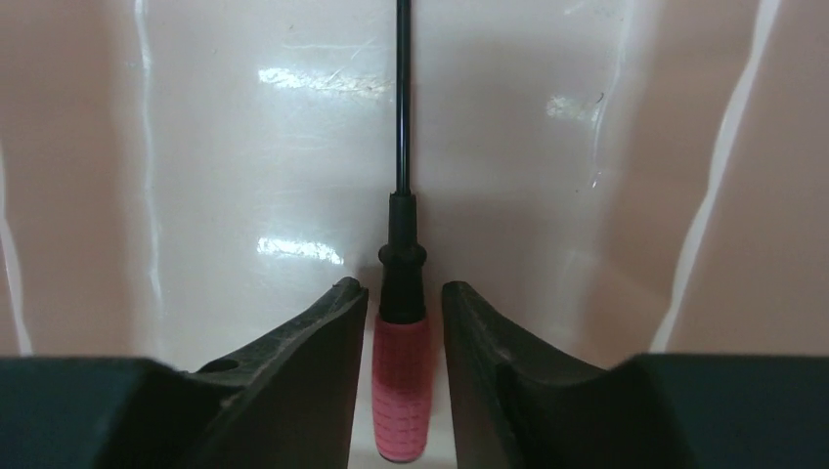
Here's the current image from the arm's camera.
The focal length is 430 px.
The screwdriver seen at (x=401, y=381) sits 14 cm from the camera.
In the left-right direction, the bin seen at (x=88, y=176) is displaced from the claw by 11 cm left.
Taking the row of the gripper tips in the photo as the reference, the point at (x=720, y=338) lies below it.
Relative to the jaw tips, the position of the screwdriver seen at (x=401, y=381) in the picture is lower.
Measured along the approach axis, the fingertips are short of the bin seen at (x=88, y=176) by 3 cm.
